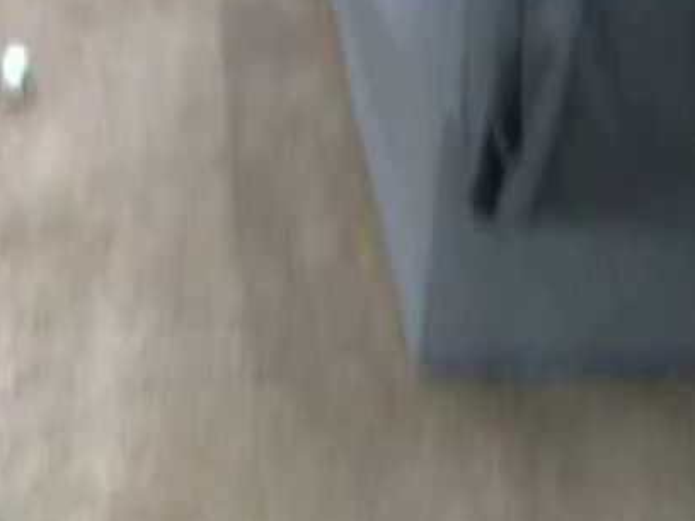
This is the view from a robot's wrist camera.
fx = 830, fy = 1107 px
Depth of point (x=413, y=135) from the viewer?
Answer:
21.1 in
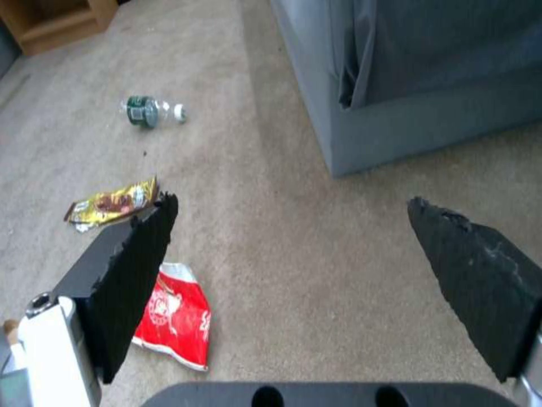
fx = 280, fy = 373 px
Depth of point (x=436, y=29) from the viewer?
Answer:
12.9 in
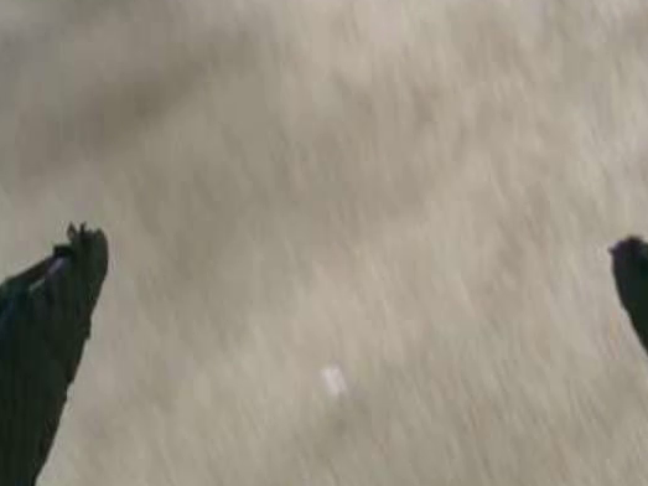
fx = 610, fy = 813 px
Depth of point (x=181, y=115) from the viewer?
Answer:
16.0 in
